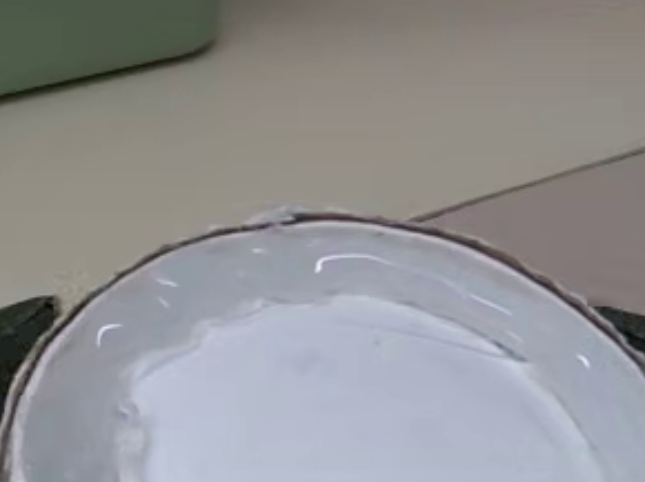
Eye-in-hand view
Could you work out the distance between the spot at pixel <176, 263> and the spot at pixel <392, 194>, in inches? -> Best guess: 6.0 inches.
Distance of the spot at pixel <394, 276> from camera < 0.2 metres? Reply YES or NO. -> YES
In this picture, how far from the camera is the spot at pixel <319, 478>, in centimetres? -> 6.3 centimetres, roughly.
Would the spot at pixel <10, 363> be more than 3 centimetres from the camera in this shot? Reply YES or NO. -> YES
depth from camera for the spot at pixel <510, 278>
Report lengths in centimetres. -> Estimated at 7.7 centimetres.
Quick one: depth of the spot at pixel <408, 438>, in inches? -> Approximately 2.6 inches.
